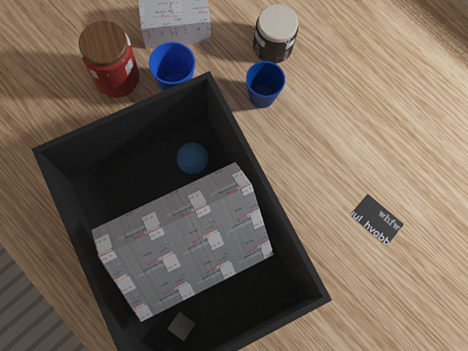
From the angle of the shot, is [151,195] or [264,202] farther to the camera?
[151,195]

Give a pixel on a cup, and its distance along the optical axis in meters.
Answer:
[172,64], 0.986 meters

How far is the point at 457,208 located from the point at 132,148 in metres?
0.610

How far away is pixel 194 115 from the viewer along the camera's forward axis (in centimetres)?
95.4

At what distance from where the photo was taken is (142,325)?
34.95 inches

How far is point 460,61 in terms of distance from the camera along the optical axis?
1.048m

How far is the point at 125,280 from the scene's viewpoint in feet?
2.307

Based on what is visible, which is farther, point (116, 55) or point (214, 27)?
point (214, 27)

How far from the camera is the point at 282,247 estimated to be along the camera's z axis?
869 mm

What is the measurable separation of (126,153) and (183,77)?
0.617ft

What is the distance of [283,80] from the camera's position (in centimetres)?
94.1

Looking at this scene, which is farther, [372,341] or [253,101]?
[253,101]

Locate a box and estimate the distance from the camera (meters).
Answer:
(184, 241), 0.706 meters

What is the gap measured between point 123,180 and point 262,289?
31.8cm

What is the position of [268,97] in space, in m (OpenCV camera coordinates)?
(0.062, -0.139, 0.932)

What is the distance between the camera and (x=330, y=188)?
0.968 m

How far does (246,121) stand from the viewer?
0.996 m

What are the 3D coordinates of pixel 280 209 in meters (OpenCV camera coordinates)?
(0.069, 0.051, 0.779)

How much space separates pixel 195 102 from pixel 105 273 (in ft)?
1.066
